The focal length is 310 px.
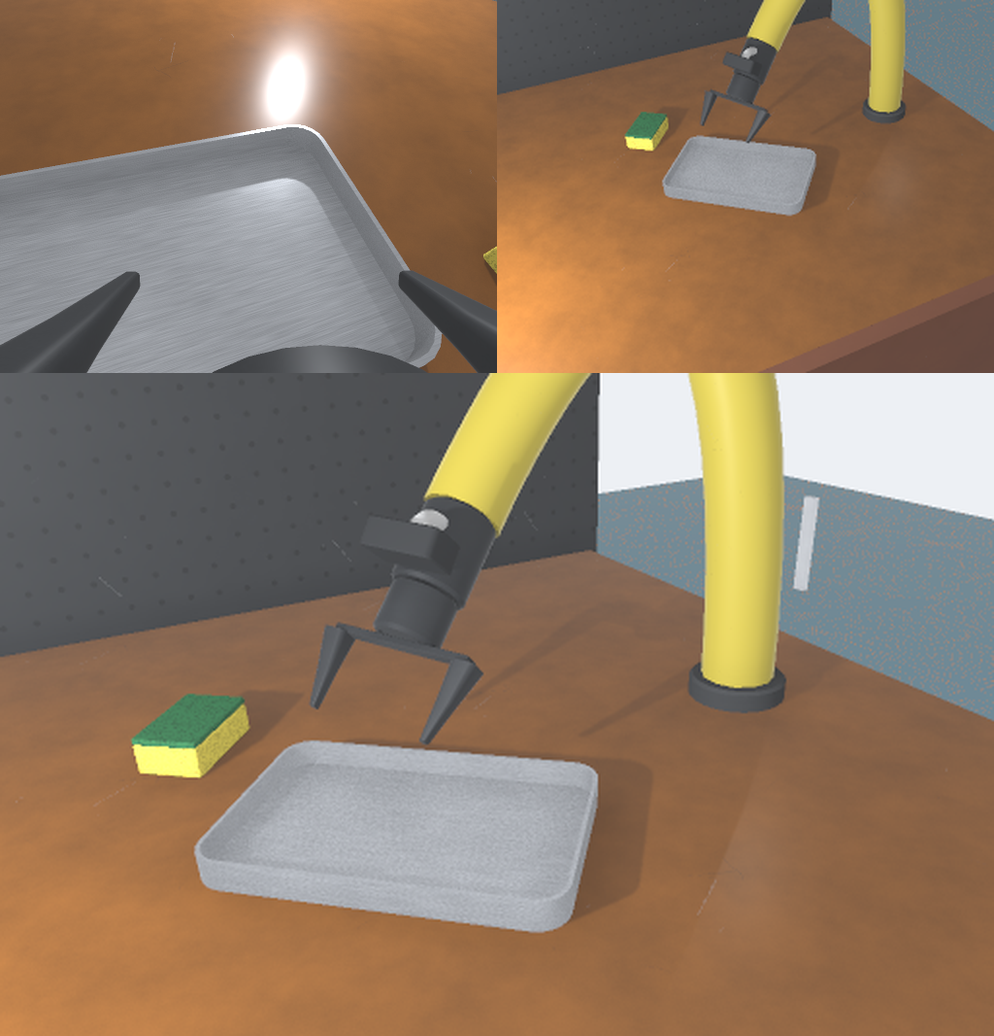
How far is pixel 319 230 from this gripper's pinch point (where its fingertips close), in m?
0.097

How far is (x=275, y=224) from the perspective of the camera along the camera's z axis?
207mm

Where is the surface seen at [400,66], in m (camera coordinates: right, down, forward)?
(0.171, -0.135, 0.344)

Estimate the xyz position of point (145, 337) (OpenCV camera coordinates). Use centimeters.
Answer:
(-5.4, 7.9, 16.1)

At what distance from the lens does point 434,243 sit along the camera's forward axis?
0.210 m

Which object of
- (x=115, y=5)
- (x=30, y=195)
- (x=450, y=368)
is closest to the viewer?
(x=450, y=368)

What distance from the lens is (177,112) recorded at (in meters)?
0.273

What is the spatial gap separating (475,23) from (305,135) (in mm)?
376

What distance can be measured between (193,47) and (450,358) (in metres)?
0.348

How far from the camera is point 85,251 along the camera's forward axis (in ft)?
0.613

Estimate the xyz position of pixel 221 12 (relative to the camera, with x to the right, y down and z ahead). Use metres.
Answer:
(-0.034, -0.225, 0.395)

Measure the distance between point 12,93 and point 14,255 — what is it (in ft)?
0.560

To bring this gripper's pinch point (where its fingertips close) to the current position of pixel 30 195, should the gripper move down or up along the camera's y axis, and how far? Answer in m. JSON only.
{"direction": "up", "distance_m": 0.030}

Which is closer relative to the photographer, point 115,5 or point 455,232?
point 455,232

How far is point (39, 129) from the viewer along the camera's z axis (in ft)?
0.820

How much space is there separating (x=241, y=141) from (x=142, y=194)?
0.082 m

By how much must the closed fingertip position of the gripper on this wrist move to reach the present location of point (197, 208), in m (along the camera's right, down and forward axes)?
(-0.043, -0.021, 0.093)

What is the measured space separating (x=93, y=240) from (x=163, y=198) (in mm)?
50

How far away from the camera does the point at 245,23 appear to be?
38.2cm

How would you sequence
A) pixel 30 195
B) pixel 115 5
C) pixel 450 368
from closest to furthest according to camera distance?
pixel 450 368
pixel 30 195
pixel 115 5

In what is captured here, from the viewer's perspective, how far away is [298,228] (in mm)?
206

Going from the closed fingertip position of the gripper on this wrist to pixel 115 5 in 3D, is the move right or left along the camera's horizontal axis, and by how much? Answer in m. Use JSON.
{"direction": "left", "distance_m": 0.176}

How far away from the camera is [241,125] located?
10.56 inches

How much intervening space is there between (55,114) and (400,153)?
0.975 ft

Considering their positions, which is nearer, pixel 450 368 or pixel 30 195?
pixel 450 368

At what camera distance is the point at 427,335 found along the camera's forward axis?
15.8 centimetres
